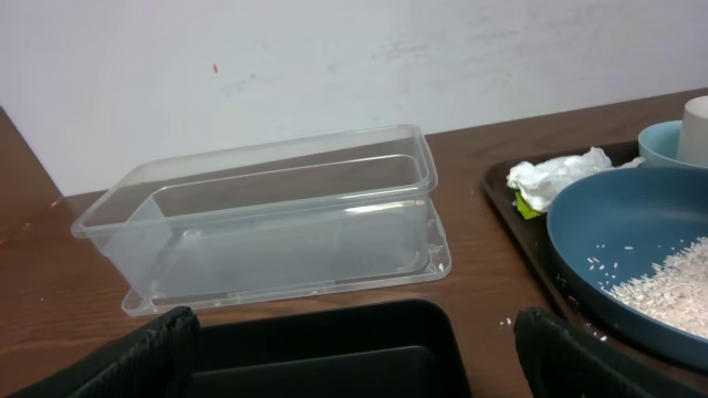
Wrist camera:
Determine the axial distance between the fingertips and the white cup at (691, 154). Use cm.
Close to 25.0 centimeters.
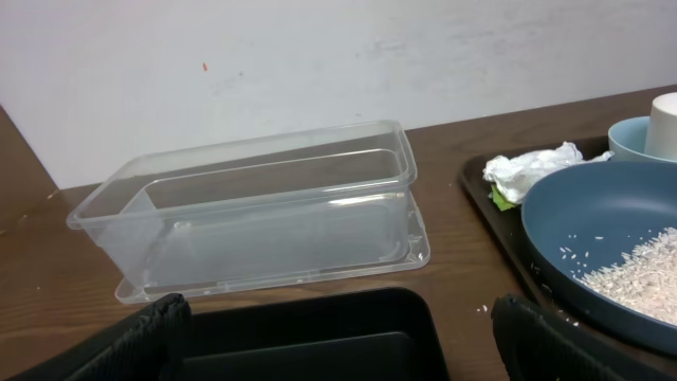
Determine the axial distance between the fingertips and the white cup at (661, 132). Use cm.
Close to 24.9 centimeters.
